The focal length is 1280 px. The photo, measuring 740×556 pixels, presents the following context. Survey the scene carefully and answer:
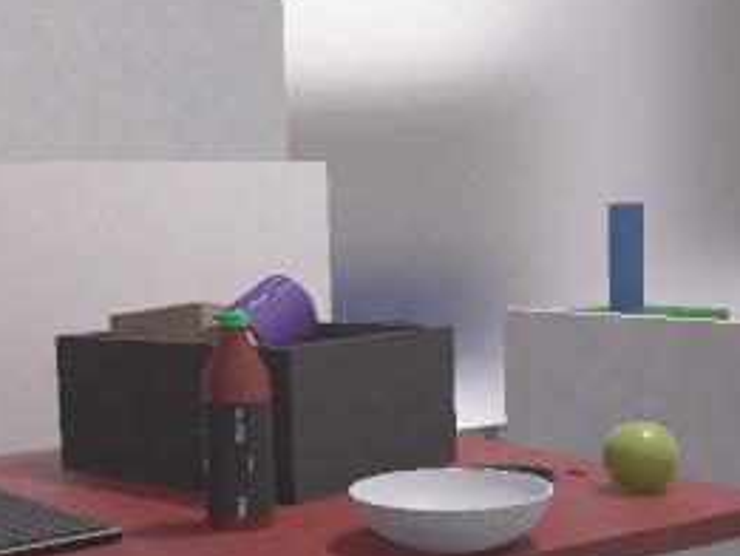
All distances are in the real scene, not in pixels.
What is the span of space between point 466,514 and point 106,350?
1.998 feet

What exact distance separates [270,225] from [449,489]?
85.3 cm

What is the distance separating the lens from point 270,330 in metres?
1.497

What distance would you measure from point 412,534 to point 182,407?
0.431m

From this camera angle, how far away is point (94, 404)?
1.557 meters

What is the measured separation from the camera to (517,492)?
1239 millimetres

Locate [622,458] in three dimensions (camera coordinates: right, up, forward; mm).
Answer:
(267, -192, 1370)

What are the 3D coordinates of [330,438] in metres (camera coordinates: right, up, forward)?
(-0.044, -0.176, 1.401)

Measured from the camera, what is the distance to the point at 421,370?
1530mm

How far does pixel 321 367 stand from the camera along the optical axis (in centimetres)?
138.9

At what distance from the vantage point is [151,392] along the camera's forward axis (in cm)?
149.0

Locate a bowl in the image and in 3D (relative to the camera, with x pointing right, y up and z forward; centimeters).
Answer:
(452, 495), at (8.1, -21.6, 126.8)

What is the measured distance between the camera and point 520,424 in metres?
2.191

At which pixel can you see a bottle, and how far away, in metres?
(236, 432), 1.240 metres

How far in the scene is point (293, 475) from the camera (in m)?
1.355
